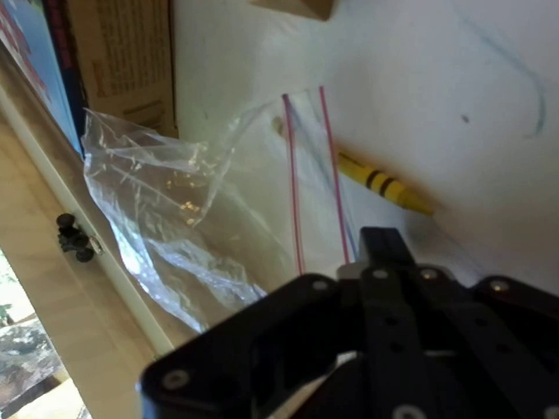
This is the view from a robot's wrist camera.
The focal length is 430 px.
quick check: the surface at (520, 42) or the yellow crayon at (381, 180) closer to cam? the surface at (520, 42)
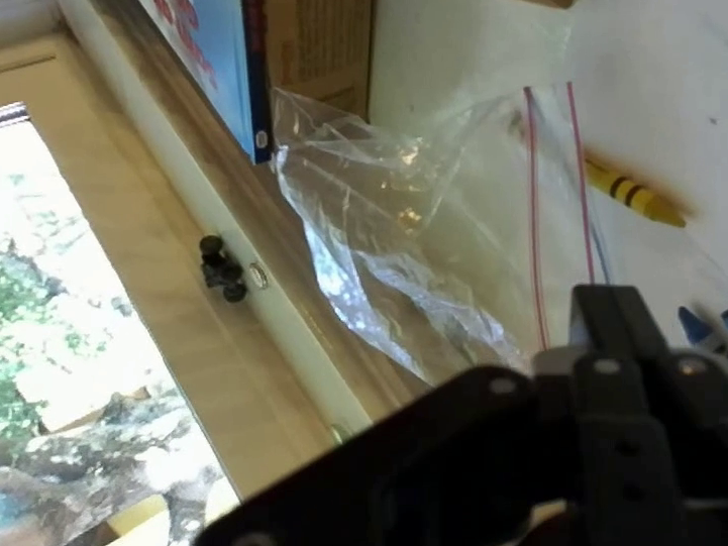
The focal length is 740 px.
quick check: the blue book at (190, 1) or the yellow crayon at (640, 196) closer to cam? the yellow crayon
